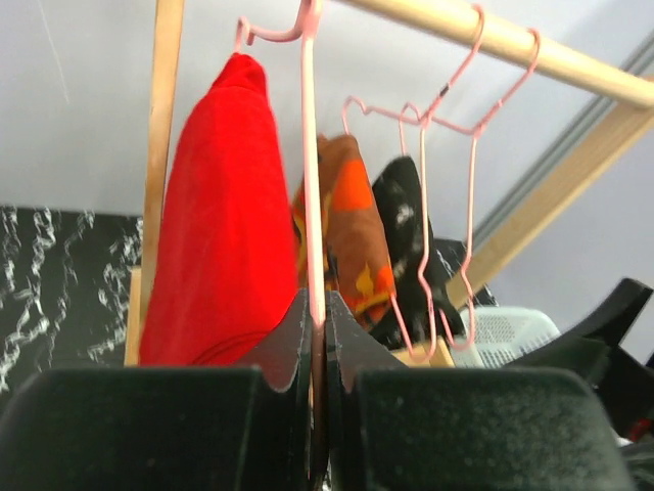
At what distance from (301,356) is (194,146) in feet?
0.72

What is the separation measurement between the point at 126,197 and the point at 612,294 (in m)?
0.76

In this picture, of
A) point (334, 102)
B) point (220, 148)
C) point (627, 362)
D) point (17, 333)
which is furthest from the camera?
point (334, 102)

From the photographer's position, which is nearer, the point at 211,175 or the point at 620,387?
the point at 211,175

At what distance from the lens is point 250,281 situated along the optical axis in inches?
8.04

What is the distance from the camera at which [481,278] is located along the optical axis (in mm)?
679

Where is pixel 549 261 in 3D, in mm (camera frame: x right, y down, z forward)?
(520, 28, 932)

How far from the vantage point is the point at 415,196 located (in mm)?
516

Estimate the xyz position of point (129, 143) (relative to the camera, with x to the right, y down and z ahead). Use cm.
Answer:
(-33.3, -17.6, 65.9)

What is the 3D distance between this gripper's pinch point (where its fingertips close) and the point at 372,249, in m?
0.30

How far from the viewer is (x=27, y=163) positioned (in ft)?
2.11

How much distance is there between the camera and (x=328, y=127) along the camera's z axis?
28.80 inches

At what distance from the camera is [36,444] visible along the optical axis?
3.0 centimetres

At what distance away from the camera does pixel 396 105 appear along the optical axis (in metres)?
0.73

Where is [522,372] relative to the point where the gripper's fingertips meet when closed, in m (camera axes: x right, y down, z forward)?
(0.019, -0.008, -0.115)

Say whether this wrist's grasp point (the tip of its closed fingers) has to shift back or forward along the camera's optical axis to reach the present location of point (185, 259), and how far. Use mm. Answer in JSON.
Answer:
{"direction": "forward", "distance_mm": 75}

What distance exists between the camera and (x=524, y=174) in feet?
3.23

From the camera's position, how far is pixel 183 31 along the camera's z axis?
546 millimetres

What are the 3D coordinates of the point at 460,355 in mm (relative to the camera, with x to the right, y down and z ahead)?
(260, 210, 784)

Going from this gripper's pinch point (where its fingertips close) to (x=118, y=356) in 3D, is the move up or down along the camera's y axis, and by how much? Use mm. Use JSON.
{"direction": "down", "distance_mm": 144}

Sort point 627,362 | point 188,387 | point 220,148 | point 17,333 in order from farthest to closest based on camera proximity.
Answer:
point 17,333, point 627,362, point 220,148, point 188,387

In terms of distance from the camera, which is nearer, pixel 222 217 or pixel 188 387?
pixel 188 387

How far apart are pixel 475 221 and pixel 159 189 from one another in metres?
0.92

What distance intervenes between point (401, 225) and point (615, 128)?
0.953 ft

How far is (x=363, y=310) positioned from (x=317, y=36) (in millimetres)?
423

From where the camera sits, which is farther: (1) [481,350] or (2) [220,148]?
(1) [481,350]

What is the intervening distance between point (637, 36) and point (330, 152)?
0.68 meters
